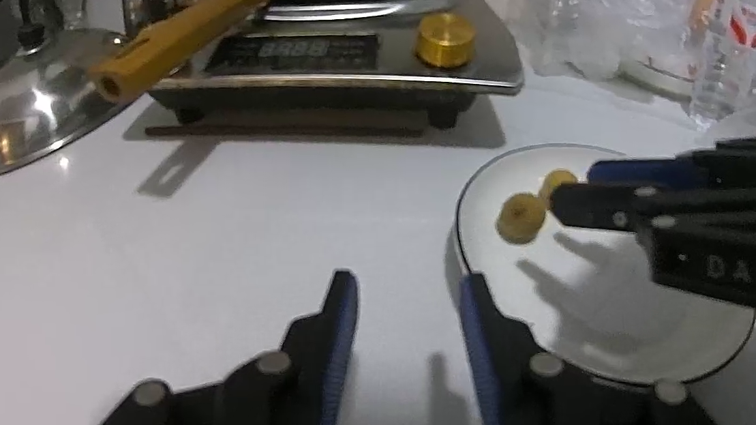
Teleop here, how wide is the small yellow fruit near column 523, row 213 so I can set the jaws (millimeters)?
about 23 mm

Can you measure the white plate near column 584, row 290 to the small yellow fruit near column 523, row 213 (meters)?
about 0.053 m

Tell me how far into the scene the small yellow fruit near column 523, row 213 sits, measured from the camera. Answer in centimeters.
about 20.7 cm

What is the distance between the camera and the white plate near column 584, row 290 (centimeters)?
about 19.8 cm

